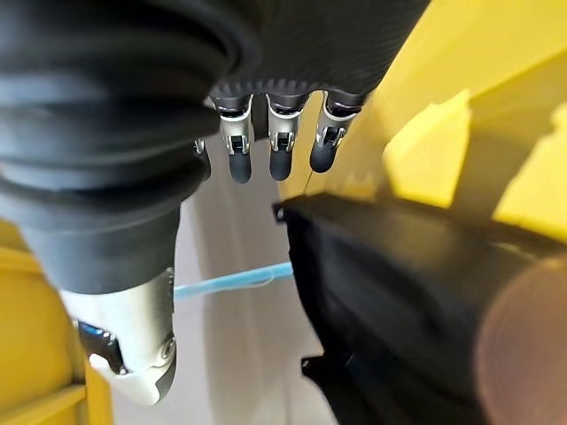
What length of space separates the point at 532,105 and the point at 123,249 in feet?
0.604

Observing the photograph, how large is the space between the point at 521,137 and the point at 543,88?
0.075 ft

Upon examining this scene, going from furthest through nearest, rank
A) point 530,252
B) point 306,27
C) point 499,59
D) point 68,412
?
1. point 68,412
2. point 499,59
3. point 530,252
4. point 306,27

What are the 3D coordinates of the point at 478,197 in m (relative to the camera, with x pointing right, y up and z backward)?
(0.109, 0.015, -0.147)

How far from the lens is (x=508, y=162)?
138 millimetres

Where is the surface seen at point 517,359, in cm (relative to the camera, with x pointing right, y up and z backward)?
(9.0, -4.8, -10.1)

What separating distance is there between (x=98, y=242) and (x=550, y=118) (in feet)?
0.603

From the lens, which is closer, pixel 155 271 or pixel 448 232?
pixel 155 271

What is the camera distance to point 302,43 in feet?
0.223

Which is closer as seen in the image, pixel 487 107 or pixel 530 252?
pixel 530 252

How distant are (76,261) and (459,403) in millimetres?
145

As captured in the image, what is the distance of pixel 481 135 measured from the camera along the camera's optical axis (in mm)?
152

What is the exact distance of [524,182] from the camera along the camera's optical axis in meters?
0.131

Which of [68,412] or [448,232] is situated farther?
[68,412]

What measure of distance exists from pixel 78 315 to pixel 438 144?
0.645 feet

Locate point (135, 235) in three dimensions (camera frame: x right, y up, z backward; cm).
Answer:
(-3.1, -0.2, -6.4)

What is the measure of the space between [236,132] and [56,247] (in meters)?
0.106

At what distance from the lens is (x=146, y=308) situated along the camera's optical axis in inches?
3.18

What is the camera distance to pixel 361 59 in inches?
2.97

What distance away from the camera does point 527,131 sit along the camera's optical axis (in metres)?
0.133

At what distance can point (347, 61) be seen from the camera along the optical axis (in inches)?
2.97

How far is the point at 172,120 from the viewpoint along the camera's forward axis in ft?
0.172

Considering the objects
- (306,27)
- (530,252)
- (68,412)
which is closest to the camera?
(306,27)
